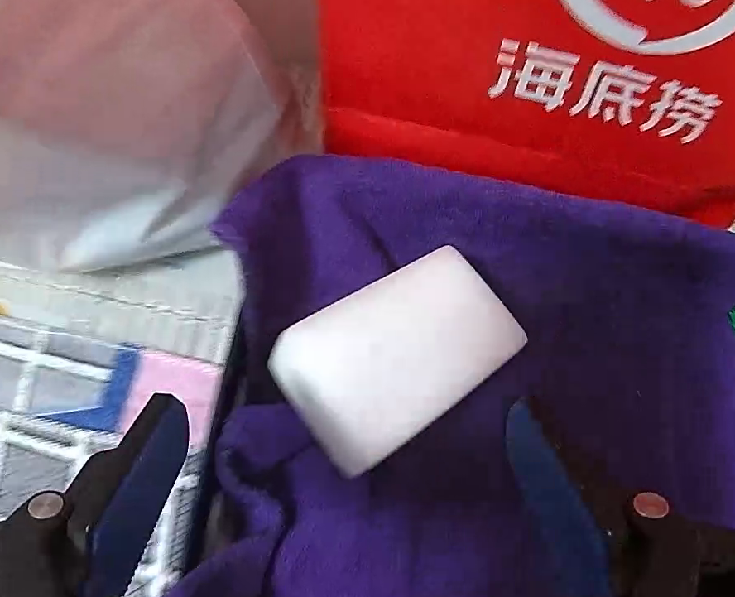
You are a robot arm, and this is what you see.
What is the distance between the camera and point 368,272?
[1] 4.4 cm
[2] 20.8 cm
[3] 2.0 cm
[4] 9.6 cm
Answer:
2
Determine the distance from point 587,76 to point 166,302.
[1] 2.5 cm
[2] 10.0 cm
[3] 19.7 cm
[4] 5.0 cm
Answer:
3
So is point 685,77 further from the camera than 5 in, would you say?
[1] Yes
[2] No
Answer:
1
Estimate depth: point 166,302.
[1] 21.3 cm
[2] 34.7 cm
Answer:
1
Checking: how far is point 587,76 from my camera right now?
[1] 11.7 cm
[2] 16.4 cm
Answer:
2
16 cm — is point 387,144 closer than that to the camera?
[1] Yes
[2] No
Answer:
2
